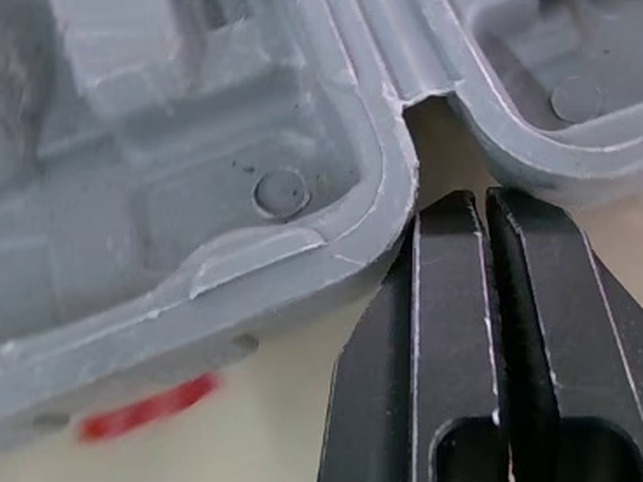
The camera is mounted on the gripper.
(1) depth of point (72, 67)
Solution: It's roughly 10.0 centimetres from the lens.
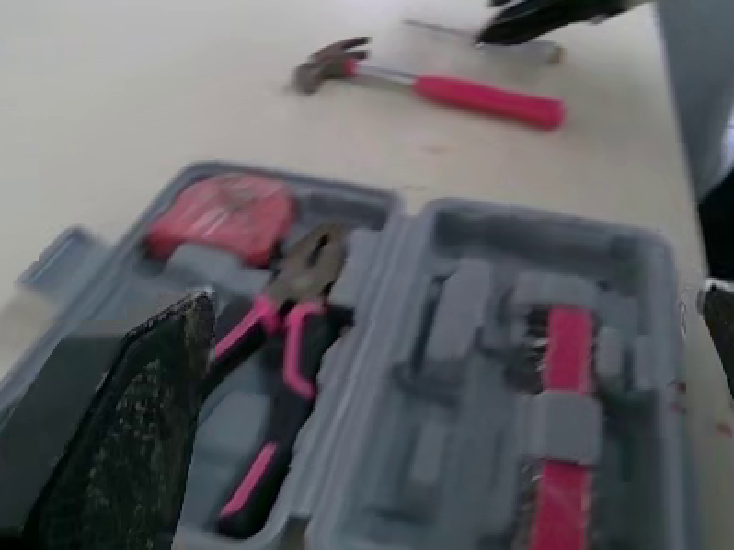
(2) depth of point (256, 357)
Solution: It's roughly 28.2 centimetres from the lens.
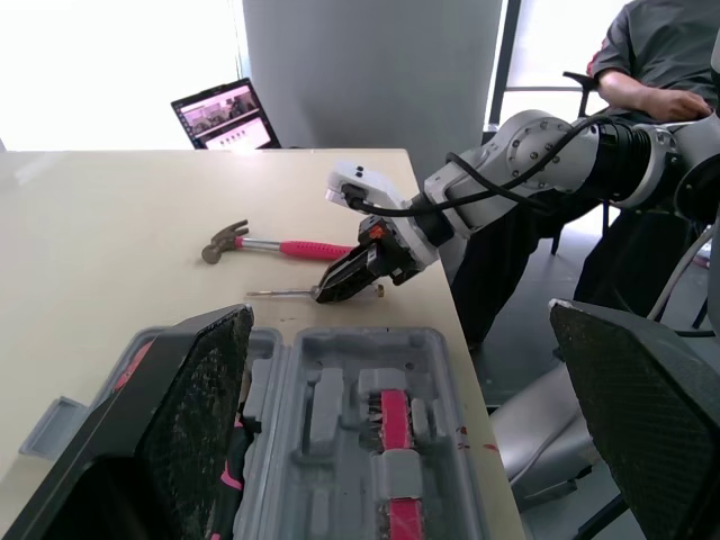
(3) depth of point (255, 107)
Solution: It's roughly 106.3 centimetres from the lens.
